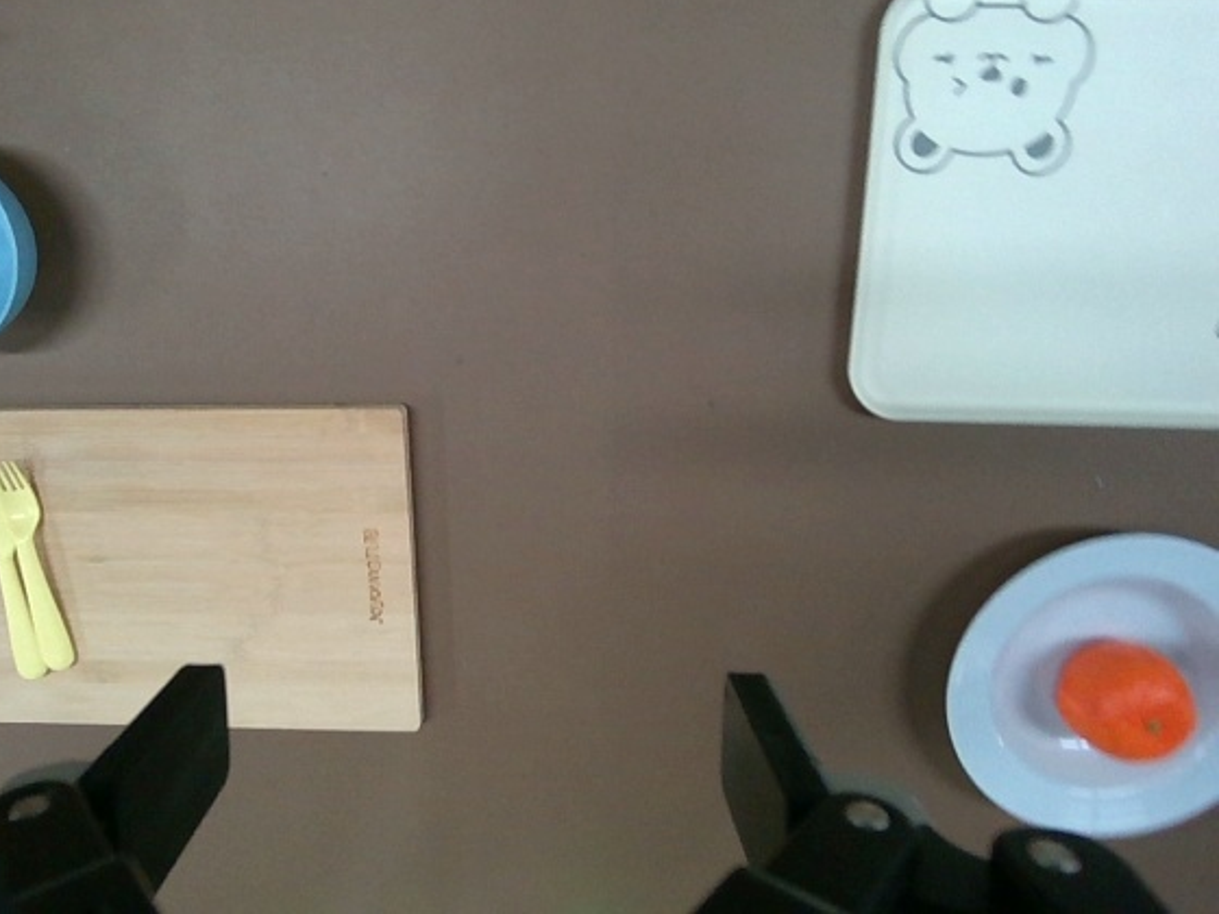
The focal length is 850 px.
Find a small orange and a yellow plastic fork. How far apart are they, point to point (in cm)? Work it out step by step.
Small orange: at (1124, 697), depth ≈ 53.7 cm
Yellow plastic fork: at (22, 501), depth ≈ 57.5 cm
Gap across the image ≈ 74.0 cm
Depth gap = 57.5 - 53.7 = 3.8 cm
Straight-line distance = sqrt(gap across the image^2 + depth gap^2) = sqrt(74.0^2 + 3.8^2) = 74.1 cm
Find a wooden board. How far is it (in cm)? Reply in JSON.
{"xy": [234, 538], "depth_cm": 57.9}
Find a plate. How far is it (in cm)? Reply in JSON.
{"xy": [1143, 588], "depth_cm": 55.6}
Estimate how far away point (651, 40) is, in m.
0.51
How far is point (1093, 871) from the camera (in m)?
0.09
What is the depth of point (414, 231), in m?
0.54
